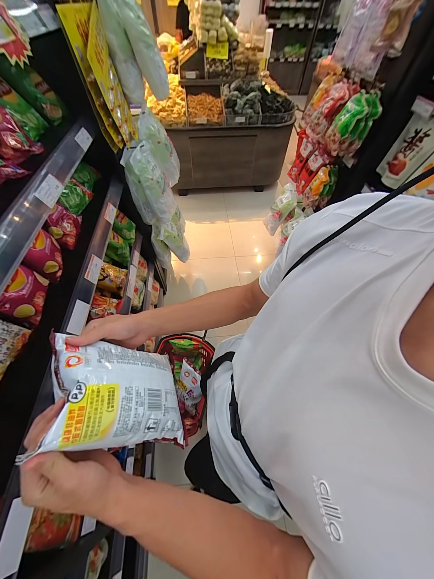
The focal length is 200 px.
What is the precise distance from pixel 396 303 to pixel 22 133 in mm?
818

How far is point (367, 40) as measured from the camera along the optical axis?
826mm

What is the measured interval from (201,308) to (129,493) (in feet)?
0.959

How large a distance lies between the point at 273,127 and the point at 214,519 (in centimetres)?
248.9

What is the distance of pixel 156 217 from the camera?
1076 millimetres

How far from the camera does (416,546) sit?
119mm

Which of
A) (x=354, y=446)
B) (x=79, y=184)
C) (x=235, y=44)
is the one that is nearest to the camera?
(x=354, y=446)

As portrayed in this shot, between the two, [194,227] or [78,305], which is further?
[194,227]

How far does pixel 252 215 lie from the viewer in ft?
7.115

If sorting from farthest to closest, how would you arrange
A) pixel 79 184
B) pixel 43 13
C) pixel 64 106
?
1. pixel 79 184
2. pixel 64 106
3. pixel 43 13

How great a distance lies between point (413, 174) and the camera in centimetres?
82.7

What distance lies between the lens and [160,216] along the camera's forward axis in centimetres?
106.2

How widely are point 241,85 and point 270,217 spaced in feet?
4.297

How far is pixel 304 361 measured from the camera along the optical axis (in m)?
0.219

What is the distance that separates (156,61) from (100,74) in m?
0.343

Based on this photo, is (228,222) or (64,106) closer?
(64,106)

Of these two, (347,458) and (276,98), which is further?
(276,98)

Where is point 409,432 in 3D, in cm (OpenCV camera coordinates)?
(12.2, 9.1, 12.9)

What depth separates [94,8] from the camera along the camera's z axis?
0.645 meters

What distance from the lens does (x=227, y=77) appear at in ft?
5.943

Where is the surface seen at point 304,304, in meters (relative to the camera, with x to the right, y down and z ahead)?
(0.101, 0.017, 0.234)

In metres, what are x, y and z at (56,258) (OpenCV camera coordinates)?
(-0.468, -0.090, 0.591)

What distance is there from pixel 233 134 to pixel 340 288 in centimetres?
221.6
